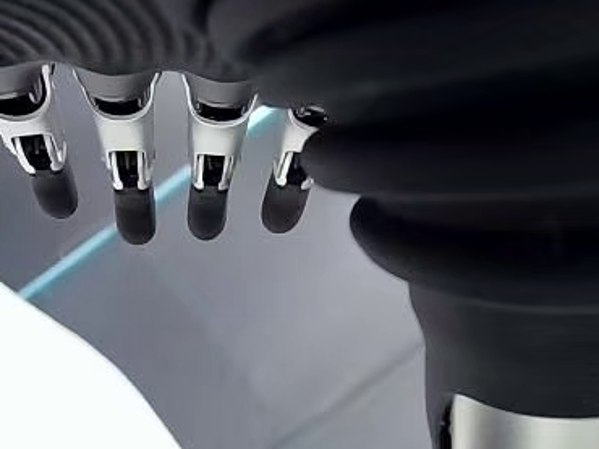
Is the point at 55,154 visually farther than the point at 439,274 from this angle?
Yes

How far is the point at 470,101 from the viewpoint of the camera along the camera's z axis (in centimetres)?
6.0

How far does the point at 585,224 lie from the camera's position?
0.182ft

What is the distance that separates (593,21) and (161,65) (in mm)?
67

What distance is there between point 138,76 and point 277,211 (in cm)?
6.1

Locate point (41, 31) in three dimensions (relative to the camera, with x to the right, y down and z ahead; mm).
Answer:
(-41, -30, 78)

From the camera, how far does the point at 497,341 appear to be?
0.065 metres

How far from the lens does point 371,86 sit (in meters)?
0.067

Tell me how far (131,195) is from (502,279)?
17.9 cm

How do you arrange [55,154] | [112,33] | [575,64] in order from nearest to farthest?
[575,64] → [112,33] → [55,154]

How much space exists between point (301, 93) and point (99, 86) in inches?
2.72

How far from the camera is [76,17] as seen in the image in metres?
0.075

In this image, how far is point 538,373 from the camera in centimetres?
6.5

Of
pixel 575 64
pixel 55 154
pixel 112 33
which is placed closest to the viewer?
pixel 575 64

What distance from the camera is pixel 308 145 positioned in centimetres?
8.0

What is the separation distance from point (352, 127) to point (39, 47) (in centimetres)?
5.5

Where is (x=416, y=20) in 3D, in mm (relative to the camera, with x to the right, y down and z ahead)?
(12, -22, 60)

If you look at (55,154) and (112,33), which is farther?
(55,154)

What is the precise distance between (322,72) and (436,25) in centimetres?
1.6

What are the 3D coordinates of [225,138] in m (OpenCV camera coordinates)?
(-0.028, -0.031, 0.186)

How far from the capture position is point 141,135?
0.591 feet

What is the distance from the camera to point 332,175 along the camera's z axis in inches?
2.99

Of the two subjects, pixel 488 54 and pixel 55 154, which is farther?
pixel 55 154
